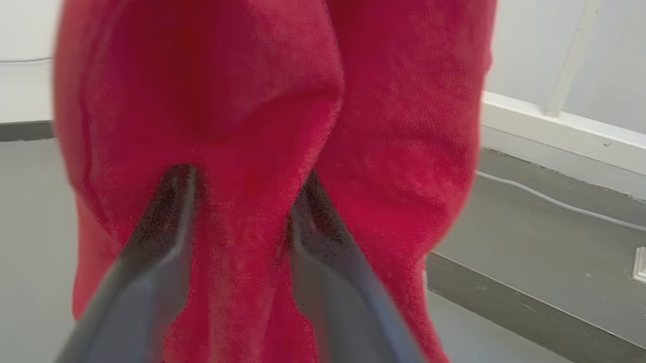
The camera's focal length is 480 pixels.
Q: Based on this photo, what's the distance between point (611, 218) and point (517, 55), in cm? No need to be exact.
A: 31 cm
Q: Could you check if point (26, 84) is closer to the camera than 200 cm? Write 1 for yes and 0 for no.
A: 1
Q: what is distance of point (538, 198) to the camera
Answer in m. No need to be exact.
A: 0.89 m
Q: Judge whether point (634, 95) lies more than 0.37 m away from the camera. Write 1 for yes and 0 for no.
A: 1
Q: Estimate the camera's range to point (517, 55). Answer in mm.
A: 943 mm
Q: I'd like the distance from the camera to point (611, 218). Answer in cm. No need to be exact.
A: 87 cm
